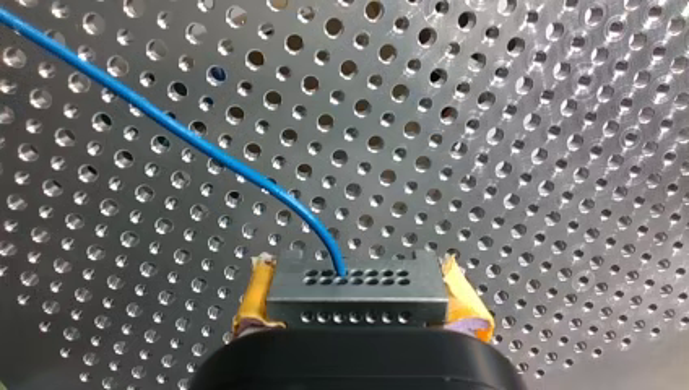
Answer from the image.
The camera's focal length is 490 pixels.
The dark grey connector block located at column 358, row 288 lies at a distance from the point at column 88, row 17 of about 0.19 m.
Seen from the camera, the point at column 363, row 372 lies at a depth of 0.08 m.
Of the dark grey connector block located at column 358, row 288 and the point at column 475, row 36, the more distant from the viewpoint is the point at column 475, row 36.
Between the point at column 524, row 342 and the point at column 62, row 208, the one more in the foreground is the point at column 62, row 208.
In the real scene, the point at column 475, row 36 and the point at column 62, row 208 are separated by 0.23 m, point to point.
